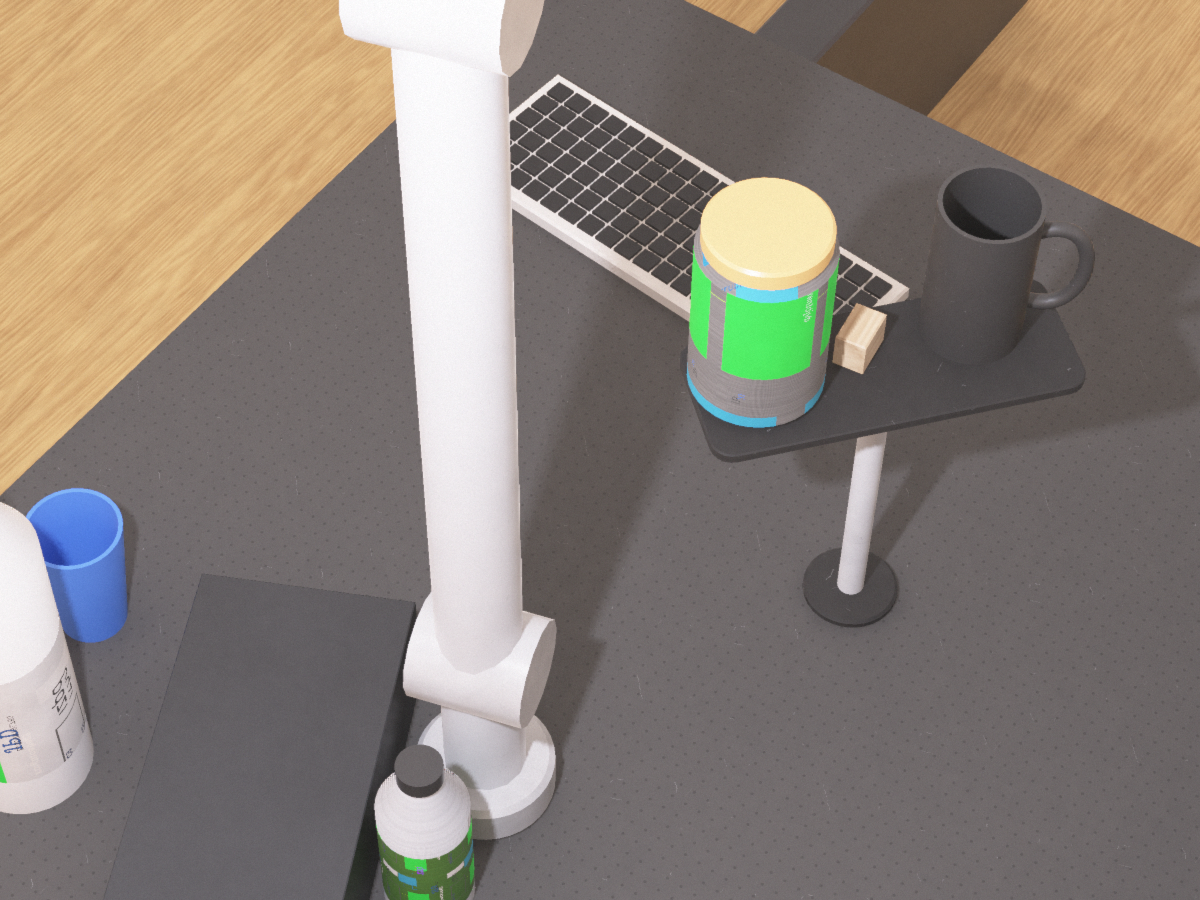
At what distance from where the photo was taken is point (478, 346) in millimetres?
1381

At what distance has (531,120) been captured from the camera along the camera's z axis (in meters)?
2.14

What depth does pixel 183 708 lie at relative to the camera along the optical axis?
67.18 inches

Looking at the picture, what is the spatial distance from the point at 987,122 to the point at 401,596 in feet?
5.00

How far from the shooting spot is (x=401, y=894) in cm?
168.7

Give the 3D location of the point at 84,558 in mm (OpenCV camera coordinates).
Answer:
(-360, 76, 1849)

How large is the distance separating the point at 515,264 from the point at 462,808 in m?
0.56

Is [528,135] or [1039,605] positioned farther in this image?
[528,135]

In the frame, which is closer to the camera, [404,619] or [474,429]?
[474,429]

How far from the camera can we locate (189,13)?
328.4 centimetres

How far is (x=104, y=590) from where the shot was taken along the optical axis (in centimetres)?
179.9

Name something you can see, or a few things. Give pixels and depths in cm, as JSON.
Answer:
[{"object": "bottle", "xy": [425, 830], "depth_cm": 162.6}, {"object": "cup", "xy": [77, 542], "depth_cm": 183.6}]

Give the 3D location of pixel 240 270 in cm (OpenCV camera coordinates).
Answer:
(-28.0, -14.0, 206.2)

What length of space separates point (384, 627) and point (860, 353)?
1.191 feet

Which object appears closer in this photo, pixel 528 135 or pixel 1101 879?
pixel 1101 879

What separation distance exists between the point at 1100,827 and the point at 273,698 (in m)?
0.55

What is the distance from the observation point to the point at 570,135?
2131mm

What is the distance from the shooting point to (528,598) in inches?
73.81
